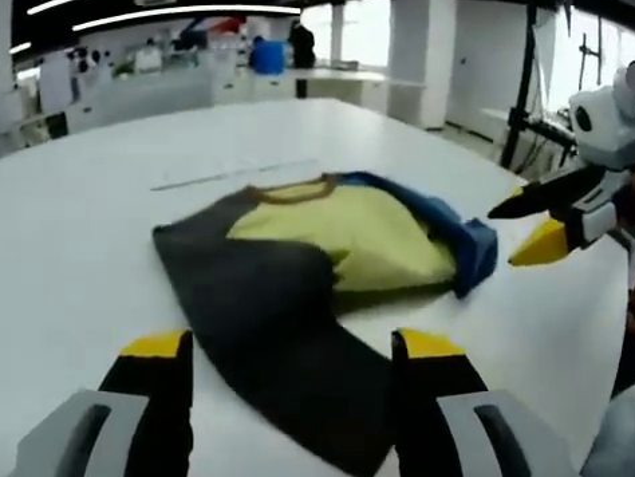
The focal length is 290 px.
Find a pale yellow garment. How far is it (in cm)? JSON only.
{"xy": [378, 247], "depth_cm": 23.1}
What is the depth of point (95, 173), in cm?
47.9
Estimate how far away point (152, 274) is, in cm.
26.1
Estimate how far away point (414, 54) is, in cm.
335.8
